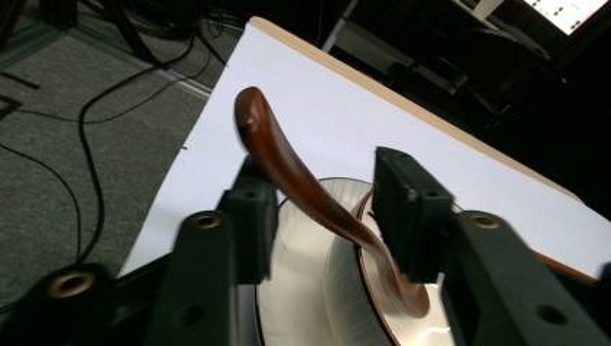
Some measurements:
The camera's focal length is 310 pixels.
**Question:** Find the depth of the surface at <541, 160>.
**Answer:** 138.6 centimetres or so.

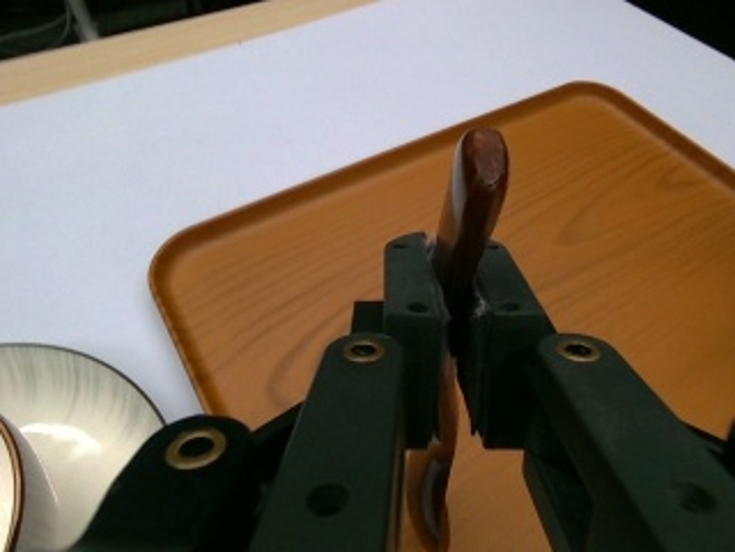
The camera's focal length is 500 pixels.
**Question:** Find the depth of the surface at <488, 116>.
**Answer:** 37.1 centimetres or so.

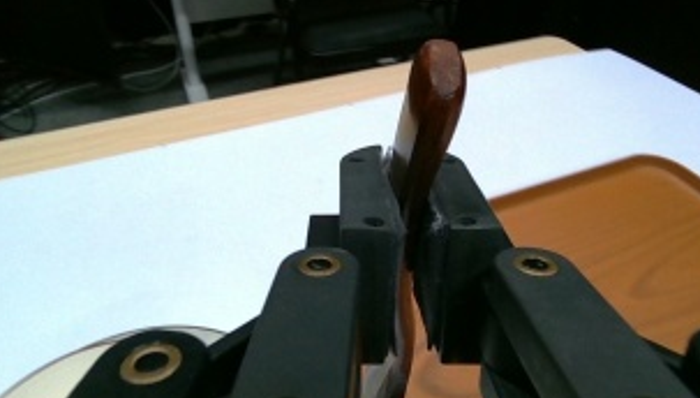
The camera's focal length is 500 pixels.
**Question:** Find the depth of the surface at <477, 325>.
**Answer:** 8.6 centimetres or so.

